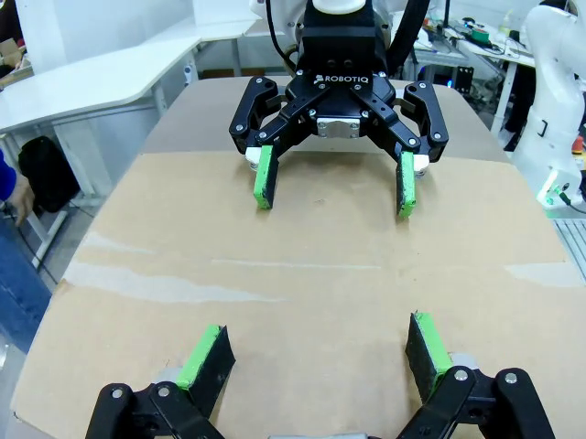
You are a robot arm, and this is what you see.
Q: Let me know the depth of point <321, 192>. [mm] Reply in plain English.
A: Point <321, 192> is at a depth of 229 millimeters.
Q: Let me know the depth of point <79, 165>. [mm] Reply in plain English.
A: Point <79, 165> is at a depth of 1548 millimeters.
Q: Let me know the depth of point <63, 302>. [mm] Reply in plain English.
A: Point <63, 302> is at a depth of 166 millimeters.
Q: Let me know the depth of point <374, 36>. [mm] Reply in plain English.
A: Point <374, 36> is at a depth of 197 millimeters.
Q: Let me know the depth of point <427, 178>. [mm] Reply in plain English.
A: Point <427, 178> is at a depth of 243 millimeters.
